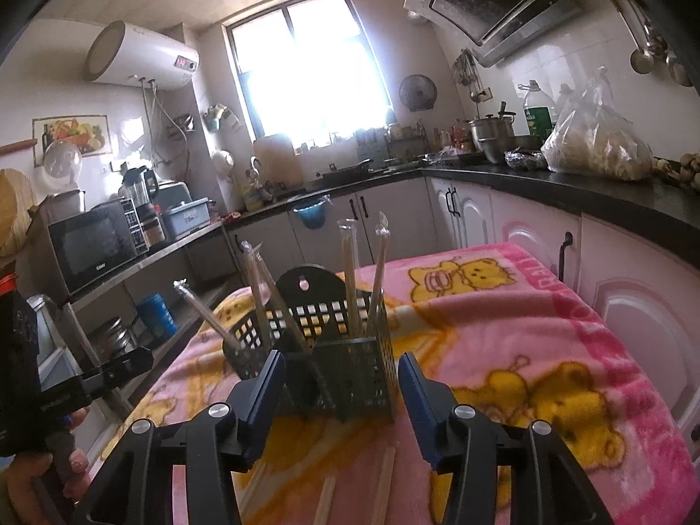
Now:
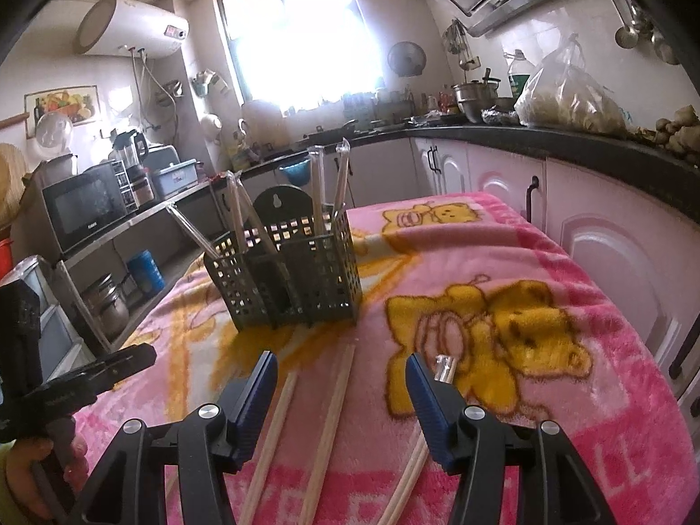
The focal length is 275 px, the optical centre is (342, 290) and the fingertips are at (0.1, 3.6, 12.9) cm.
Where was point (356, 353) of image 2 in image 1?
[397, 456]
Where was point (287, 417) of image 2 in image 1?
out of view
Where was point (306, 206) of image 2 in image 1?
[338, 291]
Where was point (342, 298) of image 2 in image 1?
[378, 388]
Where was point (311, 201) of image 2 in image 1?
[344, 287]
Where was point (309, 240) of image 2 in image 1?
[346, 343]
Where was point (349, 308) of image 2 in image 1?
[387, 405]
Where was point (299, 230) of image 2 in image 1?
[331, 317]
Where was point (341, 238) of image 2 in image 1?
[381, 335]
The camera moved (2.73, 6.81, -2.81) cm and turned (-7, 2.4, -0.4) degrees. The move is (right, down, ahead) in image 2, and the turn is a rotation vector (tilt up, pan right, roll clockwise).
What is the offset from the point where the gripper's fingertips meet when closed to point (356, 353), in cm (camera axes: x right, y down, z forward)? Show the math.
Match in image 1: (397, 456)
Lens distortion: too large to triangulate
Depth: about 27.5 cm
Right of the camera = (x - centre x) * depth / focal length = (356 - 342) * 27.5 / 275 = 1.4 cm
Down from the camera = (y - centre y) * depth / focal length = (353 - 290) * 27.5 / 275 = 6.3 cm
Offset = (right, down, depth) - fingertips = (1.4, 6.3, 27.5) - (0.1, 3.6, 12.9) = (1.3, 2.7, 14.6) cm
Between the fingers? no
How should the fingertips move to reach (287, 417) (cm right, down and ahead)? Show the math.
Match in image 1: out of view, so can't triangulate
Depth: about 22.4 cm
Right of the camera: about -4.9 cm
Down from the camera: about 11.4 cm
Offset = (right, down, depth) - fingertips = (-4.9, 11.4, 22.4) - (0.1, 3.6, 12.9) = (-5.0, 7.8, 9.5) cm
Between the fingers? no
